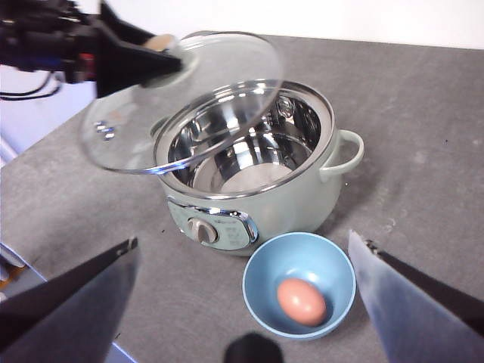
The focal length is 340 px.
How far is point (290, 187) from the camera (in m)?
0.366
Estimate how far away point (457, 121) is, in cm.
54.6
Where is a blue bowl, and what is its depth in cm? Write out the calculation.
Location: (306, 256)
Opposite edges: (275, 332), (323, 237)
Size in pixels = √((323 − 275)² + (332 − 237)²) = 106 px
Physical size ≈ 11.5 cm
Depth = focal length × physical size ÷ size in pixels = 340 × 11.5 ÷ 106 = 36.9 cm
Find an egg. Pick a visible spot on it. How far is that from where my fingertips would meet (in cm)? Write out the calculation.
Where the fingertips would meet: at (247, 246), depth ≈ 13.4 cm
Egg: at (299, 299), depth ≈ 36.6 cm
Ahead = object depth − fingertip depth = 36.6 − 13.4 = 23.2 cm
Right of the fingertips ≈ 5.5 cm
Down from the fingertips ≈ 10.1 cm
Total distance = √(ahead² + right² + down²) = √(23.2² + 5.5² + 10.1²) = 25.9 cm
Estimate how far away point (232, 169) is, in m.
0.544
